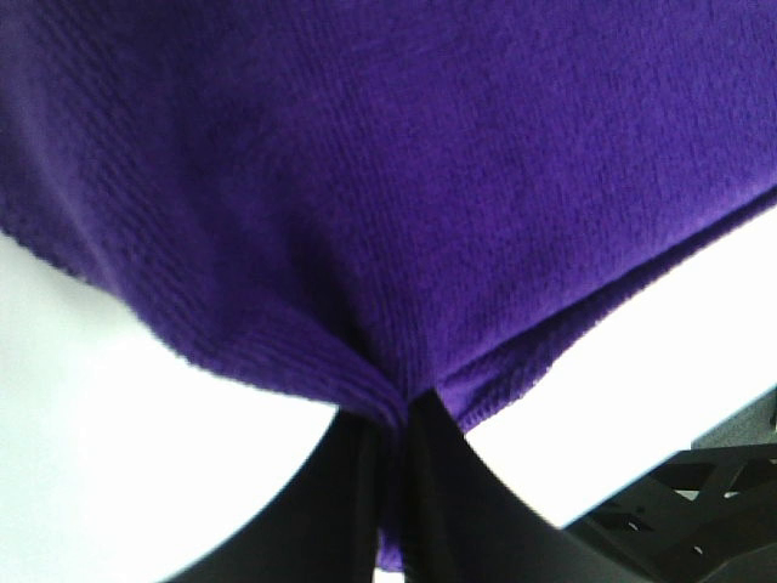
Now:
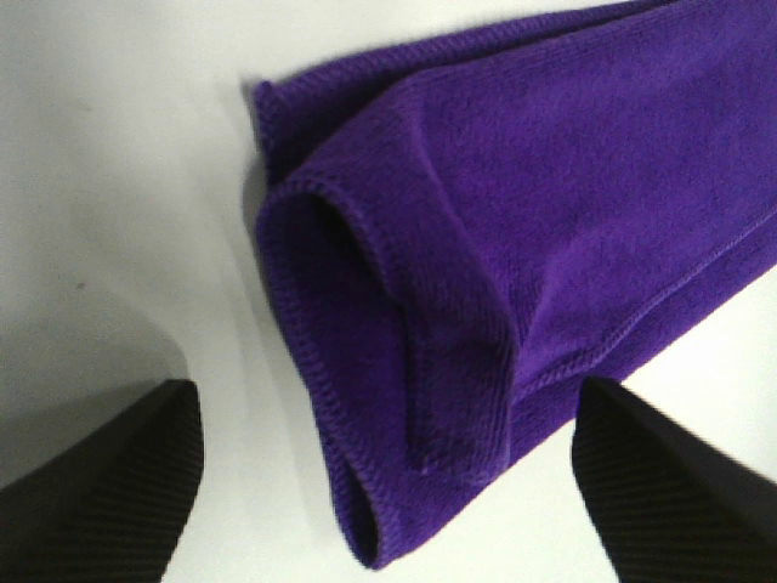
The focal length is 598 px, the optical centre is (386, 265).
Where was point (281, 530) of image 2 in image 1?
out of view
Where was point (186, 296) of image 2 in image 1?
out of view
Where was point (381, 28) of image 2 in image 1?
out of view
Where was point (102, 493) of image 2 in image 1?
on the gripper
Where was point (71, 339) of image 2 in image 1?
out of view
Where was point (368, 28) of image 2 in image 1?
out of view
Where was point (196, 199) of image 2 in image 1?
out of view
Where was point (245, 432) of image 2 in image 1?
out of view
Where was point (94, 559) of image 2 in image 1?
on the gripper
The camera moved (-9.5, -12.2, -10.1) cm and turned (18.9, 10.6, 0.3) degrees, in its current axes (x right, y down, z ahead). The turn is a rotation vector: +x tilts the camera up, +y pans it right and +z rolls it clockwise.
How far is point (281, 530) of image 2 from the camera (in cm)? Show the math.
Match in image 1: out of view, so can't triangulate
Estimated depth ~ 14.2 cm
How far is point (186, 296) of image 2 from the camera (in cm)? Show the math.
Match in image 1: out of view, so can't triangulate
Estimated depth ~ 12.1 cm
